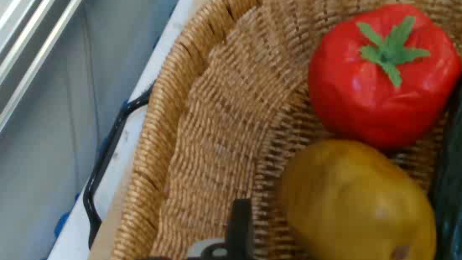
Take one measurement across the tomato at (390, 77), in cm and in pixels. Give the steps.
Physical size ≈ 6.9 cm
Opposite edges: (321, 43), (445, 104)
Size in pixels = √((445 - 321)² + (104 - 43)²) = 138 px
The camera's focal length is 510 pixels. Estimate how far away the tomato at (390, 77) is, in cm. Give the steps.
Depth = focal length × physical size / size in pixels = 510 × 6.9 / 138 = 25.5 cm
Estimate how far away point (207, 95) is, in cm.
28.6
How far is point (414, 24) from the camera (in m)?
0.259
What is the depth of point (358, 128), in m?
0.261
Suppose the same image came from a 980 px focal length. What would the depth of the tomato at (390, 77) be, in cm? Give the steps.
Depth = focal length × physical size / size in pixels = 980 × 6.9 / 138 = 49.0 cm
